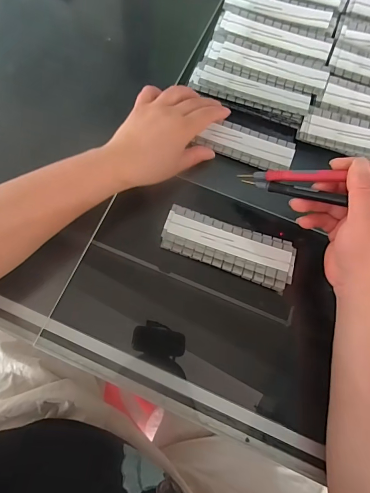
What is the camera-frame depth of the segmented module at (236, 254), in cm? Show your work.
Edges: (165, 222), (293, 271)
Physical span parallel to the image plane ≈ 14.1 cm
Apparent span = √((293 − 165)² + (271 − 222)²) = 137 px
Focal length ≈ 330 px
Distance from the camera = focal length × physical span / apparent span = 330 × 14.1 / 137 = 34.0 cm
